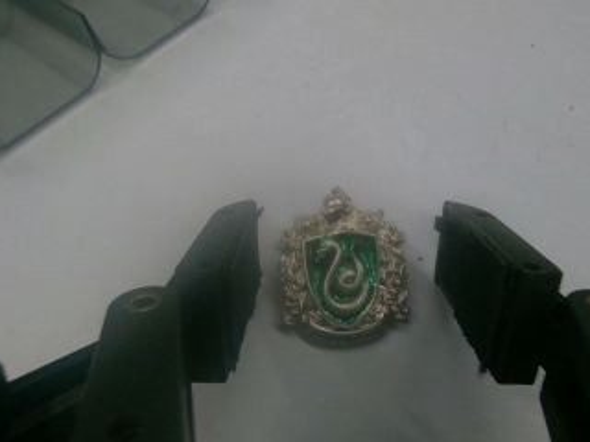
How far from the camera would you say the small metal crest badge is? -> 3.6 inches
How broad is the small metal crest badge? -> 1.2 inches
